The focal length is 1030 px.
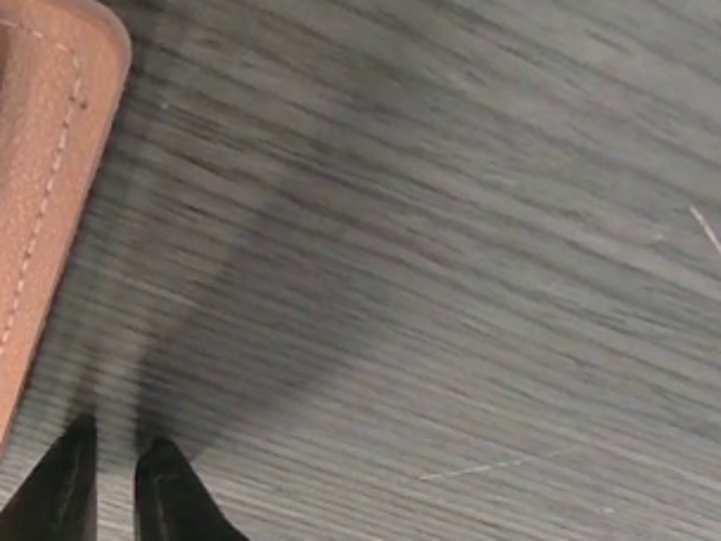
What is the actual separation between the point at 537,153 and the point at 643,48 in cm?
1.4

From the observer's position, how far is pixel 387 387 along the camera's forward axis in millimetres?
135

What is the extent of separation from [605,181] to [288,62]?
3.6 cm

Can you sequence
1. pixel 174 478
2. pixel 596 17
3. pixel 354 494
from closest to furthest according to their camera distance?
pixel 596 17
pixel 174 478
pixel 354 494

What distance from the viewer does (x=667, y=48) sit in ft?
0.334

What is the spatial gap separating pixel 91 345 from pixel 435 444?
0.050 m

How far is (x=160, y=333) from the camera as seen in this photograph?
125 mm

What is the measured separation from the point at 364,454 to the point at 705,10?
73mm

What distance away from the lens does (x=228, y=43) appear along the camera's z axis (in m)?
0.096

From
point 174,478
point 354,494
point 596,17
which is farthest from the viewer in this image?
point 354,494

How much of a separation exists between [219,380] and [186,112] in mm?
42

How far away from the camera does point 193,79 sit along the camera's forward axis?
0.099 meters

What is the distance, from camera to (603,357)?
5.24 inches

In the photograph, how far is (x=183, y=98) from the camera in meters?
0.100

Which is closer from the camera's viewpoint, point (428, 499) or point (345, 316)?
point (345, 316)

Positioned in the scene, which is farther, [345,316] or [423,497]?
[423,497]

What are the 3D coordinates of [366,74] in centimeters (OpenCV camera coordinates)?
(0.0, -1.8, 10.0)

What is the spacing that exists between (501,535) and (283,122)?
86mm

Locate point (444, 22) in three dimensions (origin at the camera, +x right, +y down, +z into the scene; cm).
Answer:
(0.7, -2.2, 9.7)

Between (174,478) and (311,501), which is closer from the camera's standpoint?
(174,478)

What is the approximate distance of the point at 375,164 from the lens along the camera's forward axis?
109mm

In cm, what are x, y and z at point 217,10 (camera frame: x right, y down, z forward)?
(-1.3, -2.4, 9.4)

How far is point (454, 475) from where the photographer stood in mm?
150
